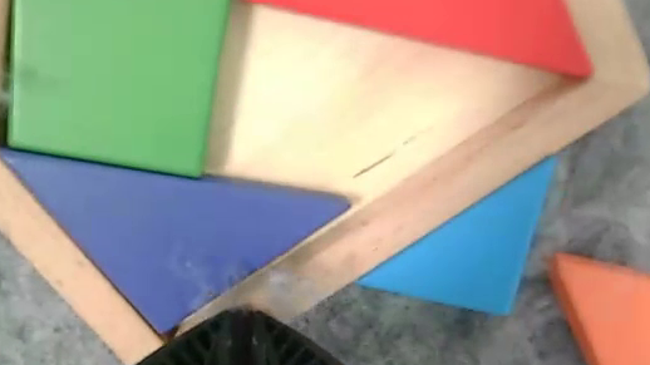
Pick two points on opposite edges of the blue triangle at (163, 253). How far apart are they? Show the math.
True size ≈ 3.2 cm
Endpoints: (153, 327), (174, 176)
Size in pixels = sqrt((174 - 153)^2 + (327 - 176)^2) = 152 px
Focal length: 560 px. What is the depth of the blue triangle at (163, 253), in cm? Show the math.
Depth = focal length * true size / size in pixels = 560 * 3.2 / 152 = 11.8 cm
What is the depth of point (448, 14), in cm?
10.4
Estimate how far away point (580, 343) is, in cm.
13.4
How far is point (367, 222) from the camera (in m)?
0.12
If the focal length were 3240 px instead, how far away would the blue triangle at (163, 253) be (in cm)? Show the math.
Depth = focal length * true size / size in pixels = 3240 * 3.2 / 152 = 68.2 cm
